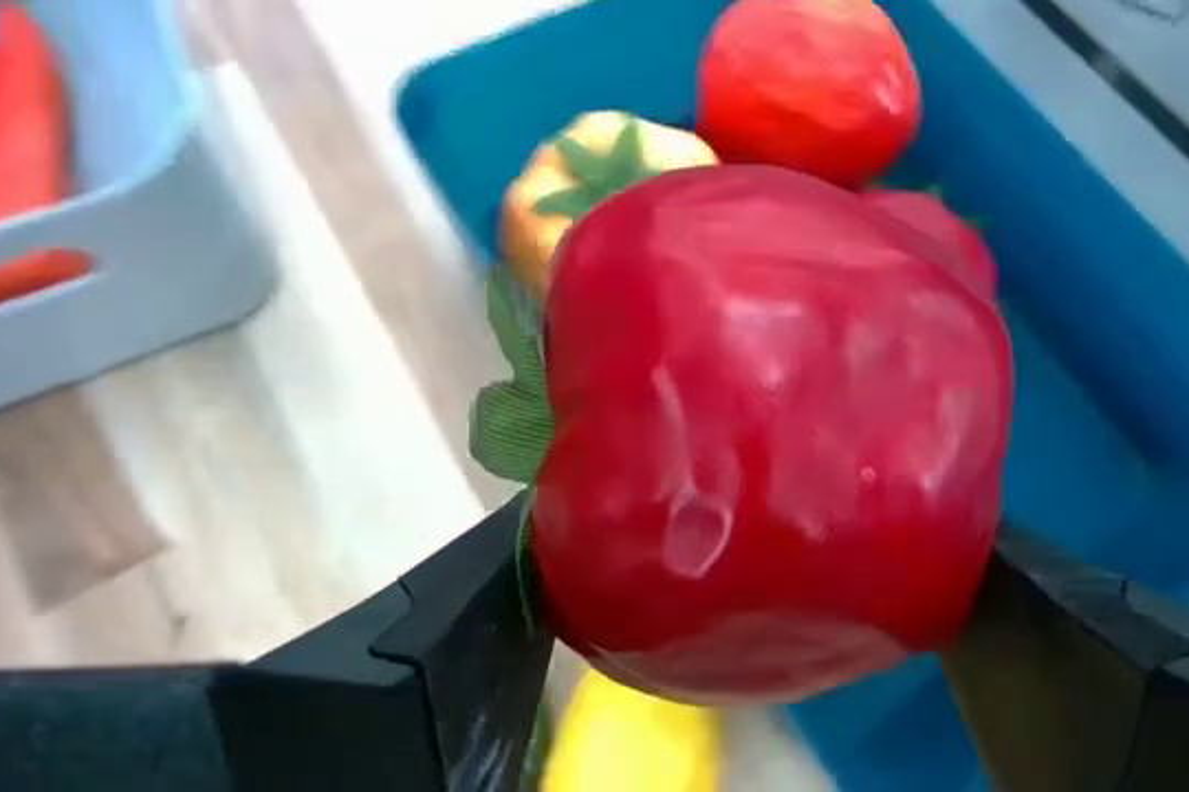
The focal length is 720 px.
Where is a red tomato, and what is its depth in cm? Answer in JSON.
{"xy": [811, 82], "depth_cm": 23.8}
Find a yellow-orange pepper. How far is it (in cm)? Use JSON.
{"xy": [595, 163], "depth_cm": 22.5}
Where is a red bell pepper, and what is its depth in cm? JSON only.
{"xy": [769, 419], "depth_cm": 6.7}
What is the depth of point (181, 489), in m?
0.240
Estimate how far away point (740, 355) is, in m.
0.067
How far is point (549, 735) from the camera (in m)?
0.217
